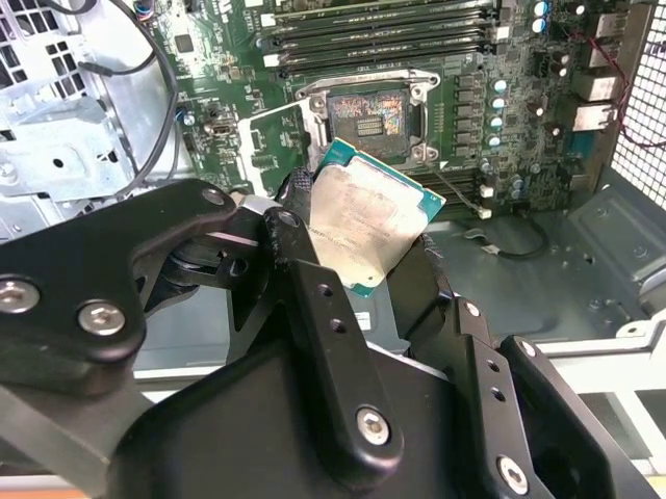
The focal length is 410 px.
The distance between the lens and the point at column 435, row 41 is 27.3 cm.
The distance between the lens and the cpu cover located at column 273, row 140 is 31.8 cm.
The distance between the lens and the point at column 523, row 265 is 30.3 cm.
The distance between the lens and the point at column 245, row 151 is 27.2 cm.
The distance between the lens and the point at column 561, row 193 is 33.8 cm.
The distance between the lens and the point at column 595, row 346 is 23.1 cm.
